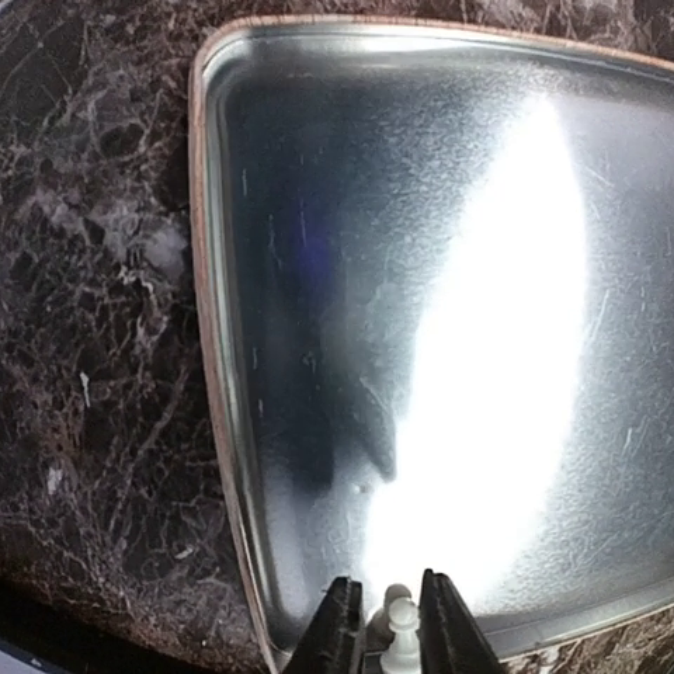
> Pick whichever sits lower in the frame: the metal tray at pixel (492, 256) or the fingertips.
The fingertips are lower in the frame.
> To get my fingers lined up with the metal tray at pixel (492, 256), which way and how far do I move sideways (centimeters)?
Best guess: 2.3 centimetres to the right.
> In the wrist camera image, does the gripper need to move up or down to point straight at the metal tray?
Up, toward the metal tray.
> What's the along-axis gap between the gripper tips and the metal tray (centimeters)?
Around 4.6 centimetres to go.
